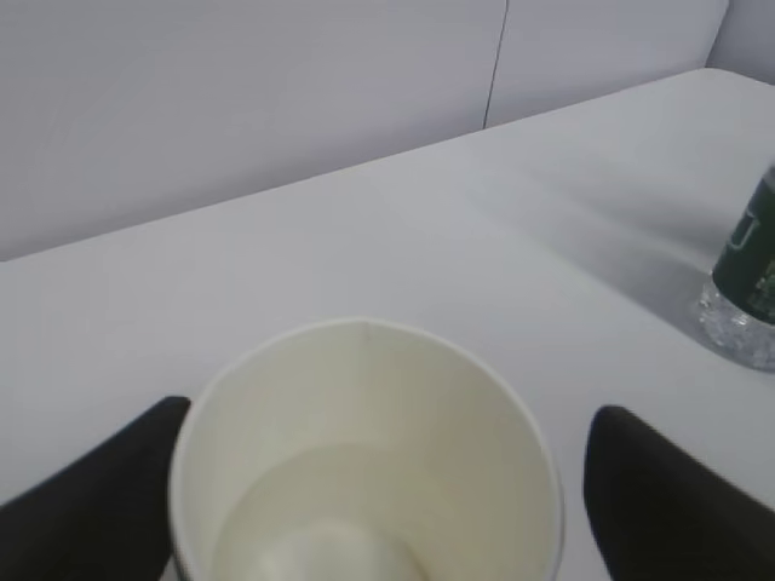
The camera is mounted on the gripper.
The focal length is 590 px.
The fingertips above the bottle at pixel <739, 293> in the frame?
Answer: Nope
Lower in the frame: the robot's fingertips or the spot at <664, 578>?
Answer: The spot at <664, 578>
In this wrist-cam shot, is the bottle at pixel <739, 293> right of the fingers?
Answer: Yep
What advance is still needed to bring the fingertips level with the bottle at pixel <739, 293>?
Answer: 6 inches
